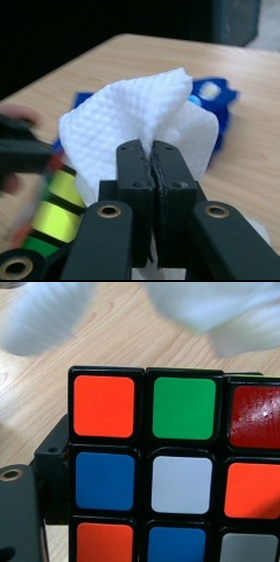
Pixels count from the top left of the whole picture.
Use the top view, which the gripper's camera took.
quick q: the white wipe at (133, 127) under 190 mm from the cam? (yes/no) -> yes
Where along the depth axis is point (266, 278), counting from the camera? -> roughly 51 mm
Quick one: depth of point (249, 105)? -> roughly 384 mm
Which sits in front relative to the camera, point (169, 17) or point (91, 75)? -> point (91, 75)
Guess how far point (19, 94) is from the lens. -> roughly 510 mm
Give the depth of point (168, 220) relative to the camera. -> roughly 74 mm
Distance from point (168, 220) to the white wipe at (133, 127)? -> roughly 42 mm
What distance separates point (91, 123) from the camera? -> roughly 112 mm
